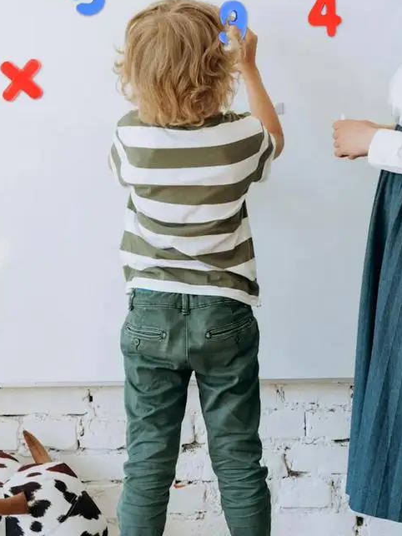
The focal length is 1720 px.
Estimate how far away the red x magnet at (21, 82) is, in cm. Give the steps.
Edges: (0, 67), (41, 67)
Physical size: about 10.3 cm
Apparent size = 41 - 0 = 41 px
Distance from the camera = focal length * physical size / apparent size = 1720 * 10.3 / 41 = 432.1 cm
